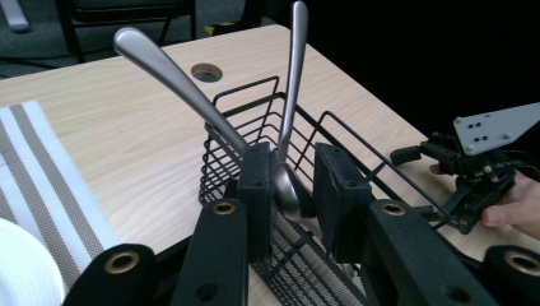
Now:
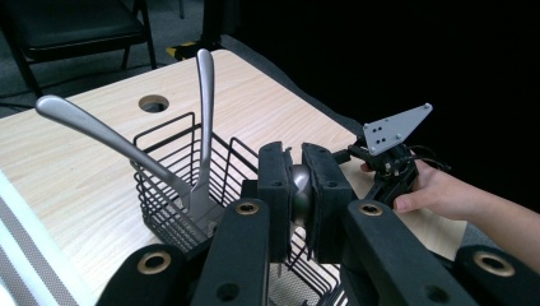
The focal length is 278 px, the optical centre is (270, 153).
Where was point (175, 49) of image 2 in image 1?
[213, 27]
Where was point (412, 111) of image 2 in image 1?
[524, 108]
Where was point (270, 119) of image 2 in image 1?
[329, 103]
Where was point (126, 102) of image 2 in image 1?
hidden
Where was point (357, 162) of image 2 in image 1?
[427, 162]
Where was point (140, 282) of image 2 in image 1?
on the gripper
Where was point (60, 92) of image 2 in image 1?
[98, 59]
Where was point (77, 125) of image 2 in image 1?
[155, 70]
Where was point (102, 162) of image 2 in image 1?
[152, 128]
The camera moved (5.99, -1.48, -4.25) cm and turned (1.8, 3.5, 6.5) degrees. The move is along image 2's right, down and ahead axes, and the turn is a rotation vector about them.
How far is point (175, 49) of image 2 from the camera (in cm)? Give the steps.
In image 1: (213, 27)
Lens distortion: small
Without the rotation = (213, 27) rotated by (-1.8, -3.5, -6.5) degrees = (182, 44)
Parallax in x = 182 - 175 = 7 px, too small to triangulate
Estimated depth ≈ 166.6 cm
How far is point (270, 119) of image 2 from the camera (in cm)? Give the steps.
In image 1: (329, 103)
Lens distortion: small
Without the rotation = (329, 103) rotated by (-1.8, -3.5, -6.5) degrees = (306, 107)
Parallax in x = 306 - 270 = 36 px
Pixels from centre = 306 - 270 = 36 px
Depth = (focal length × move right - pixels from centre × move ahead) / parallax = (278 × 5.99 - 36 × (-4.25)) / 36 = (1665.22 - (-153)) / 36 = 1818.22 / 36 = 50.5 cm
